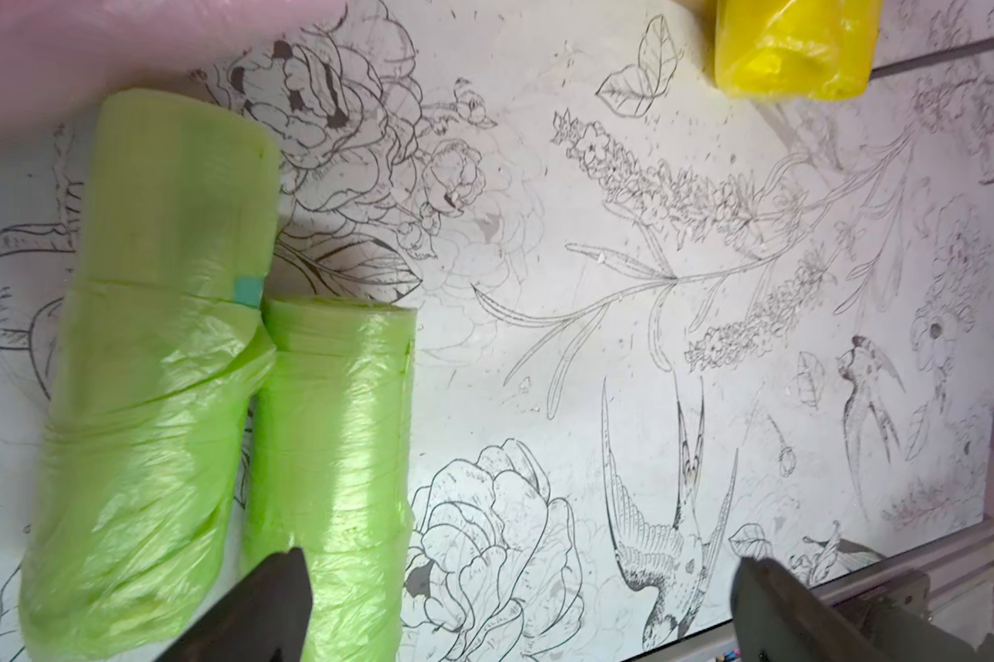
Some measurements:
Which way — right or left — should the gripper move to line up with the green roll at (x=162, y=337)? left
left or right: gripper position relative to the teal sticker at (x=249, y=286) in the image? right
